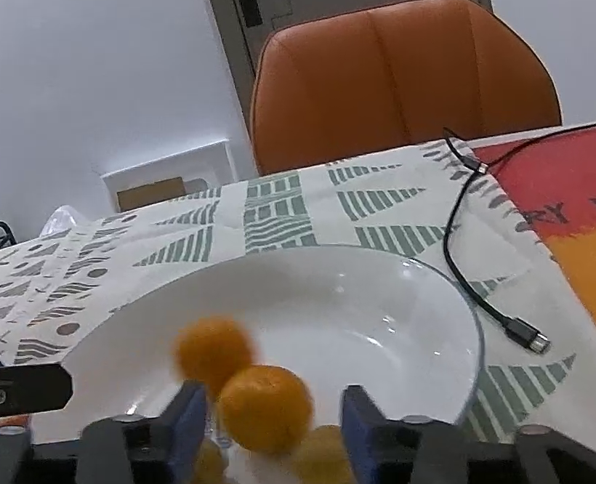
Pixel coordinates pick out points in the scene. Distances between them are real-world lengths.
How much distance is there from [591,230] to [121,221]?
47.2cm

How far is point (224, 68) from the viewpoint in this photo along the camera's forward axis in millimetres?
1693

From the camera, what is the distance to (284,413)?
0.678 feet

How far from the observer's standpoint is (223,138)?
1784 millimetres

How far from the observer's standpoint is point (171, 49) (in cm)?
166.7

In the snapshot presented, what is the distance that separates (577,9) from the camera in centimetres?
106.8

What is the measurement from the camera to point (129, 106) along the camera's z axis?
1738mm

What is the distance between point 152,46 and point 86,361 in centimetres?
160.4

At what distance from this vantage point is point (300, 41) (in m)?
0.801

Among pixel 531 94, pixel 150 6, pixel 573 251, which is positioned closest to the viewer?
pixel 573 251

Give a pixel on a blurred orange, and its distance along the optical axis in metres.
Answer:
[214, 351], 0.244 metres

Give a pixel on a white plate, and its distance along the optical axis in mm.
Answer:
(387, 294), 268 mm

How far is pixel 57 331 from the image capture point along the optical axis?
373mm

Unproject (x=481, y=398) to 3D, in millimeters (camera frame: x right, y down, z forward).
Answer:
(81, 68, 222)

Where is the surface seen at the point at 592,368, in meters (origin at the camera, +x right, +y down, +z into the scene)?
(0.129, 0.053, 0.206)

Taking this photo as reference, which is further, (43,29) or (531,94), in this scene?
(43,29)

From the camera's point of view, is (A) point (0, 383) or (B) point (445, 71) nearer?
(A) point (0, 383)

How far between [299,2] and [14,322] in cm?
149.1

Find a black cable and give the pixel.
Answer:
(447, 235)

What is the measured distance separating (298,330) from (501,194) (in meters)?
0.187
